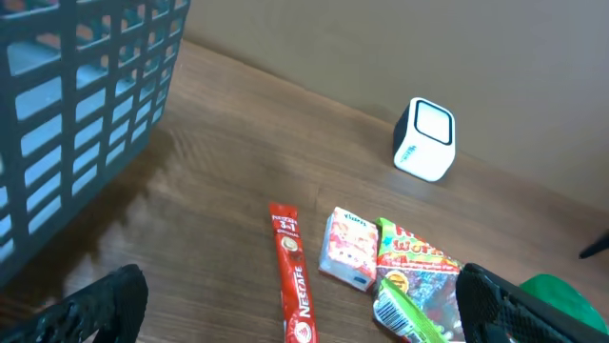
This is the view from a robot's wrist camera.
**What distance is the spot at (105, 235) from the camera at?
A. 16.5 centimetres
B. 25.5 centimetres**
B. 25.5 centimetres

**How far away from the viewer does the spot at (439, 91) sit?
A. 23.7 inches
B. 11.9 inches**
A. 23.7 inches

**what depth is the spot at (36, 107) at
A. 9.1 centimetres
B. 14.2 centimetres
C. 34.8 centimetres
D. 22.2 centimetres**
B. 14.2 centimetres

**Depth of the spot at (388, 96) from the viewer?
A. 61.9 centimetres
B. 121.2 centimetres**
A. 61.9 centimetres

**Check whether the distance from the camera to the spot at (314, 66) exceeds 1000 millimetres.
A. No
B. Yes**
A. No

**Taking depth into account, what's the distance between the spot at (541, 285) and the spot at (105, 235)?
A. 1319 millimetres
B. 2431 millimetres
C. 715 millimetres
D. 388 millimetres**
D. 388 millimetres

